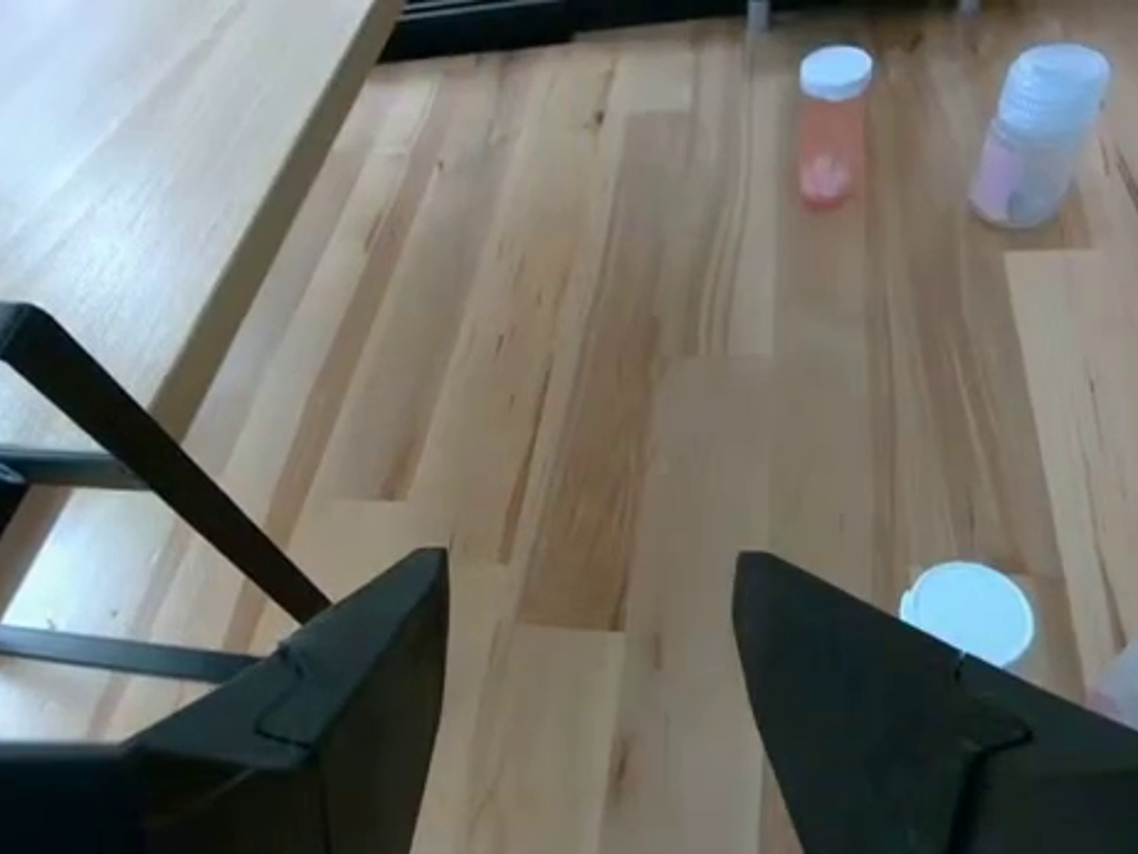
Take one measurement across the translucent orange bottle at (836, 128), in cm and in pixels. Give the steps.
Actual span ~ 2.5 cm
Endpoints: (801, 127), (863, 129)
Span in the image = sqrt((863 - 801)**2 + (129 - 127)**2) = 62 px
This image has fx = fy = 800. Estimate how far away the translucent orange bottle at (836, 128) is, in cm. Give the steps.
Depth = focal length * actual span / span in the image = 800 * 2.5 / 62 = 32.3 cm
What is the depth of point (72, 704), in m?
0.286
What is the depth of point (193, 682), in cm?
28.1
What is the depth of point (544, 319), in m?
0.347
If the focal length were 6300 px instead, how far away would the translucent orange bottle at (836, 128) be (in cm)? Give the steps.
Depth = focal length * actual span / span in the image = 6300 * 2.5 / 62 = 254.0 cm
